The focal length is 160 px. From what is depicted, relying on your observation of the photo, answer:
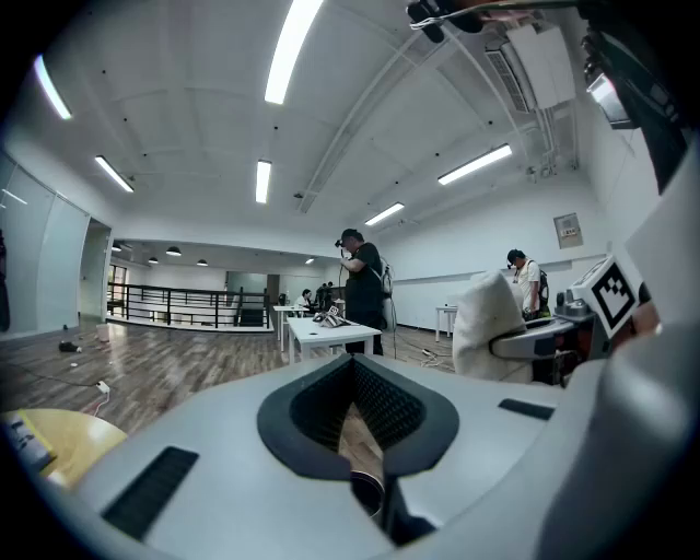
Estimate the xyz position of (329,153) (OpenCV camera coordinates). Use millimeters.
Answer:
(-368, -2224, 2557)

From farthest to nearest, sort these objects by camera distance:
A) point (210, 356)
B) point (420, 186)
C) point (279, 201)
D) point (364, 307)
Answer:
1. point (279, 201)
2. point (420, 186)
3. point (210, 356)
4. point (364, 307)

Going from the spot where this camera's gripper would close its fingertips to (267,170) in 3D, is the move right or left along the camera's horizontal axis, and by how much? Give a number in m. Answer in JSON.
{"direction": "left", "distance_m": 1.188}

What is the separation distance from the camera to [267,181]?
7.255ft

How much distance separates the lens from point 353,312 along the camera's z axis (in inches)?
61.23

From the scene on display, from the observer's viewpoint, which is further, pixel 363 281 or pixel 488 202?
pixel 488 202

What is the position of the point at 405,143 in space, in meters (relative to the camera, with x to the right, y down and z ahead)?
(0.934, -2.265, 2.278)

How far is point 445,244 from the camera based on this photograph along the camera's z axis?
3.73m

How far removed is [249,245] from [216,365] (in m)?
2.96

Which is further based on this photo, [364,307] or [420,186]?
[420,186]

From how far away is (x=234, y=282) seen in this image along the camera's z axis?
482.5cm

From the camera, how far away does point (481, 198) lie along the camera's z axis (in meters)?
2.85

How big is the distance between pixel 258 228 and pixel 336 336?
13.171ft

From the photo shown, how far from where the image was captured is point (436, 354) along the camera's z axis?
244.1 centimetres

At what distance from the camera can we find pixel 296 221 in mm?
4437

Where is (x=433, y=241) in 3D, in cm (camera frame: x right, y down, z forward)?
(219.7, -94.4, 402.6)

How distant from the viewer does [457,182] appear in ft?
9.30

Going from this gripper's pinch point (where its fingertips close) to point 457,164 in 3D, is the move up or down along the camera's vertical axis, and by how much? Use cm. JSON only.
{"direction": "up", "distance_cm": 217.7}

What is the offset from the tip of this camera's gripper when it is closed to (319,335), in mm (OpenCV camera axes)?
(-212, 341, 959)

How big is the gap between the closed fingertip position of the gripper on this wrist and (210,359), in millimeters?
2893

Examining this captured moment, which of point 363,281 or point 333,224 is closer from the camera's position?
point 363,281

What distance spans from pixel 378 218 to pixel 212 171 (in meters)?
3.91

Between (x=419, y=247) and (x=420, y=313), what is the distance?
6.139 feet

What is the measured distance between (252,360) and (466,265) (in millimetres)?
4515

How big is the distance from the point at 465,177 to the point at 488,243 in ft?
4.70

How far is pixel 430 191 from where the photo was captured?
10.933 feet

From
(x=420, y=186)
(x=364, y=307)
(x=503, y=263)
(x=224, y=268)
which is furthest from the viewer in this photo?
(x=224, y=268)
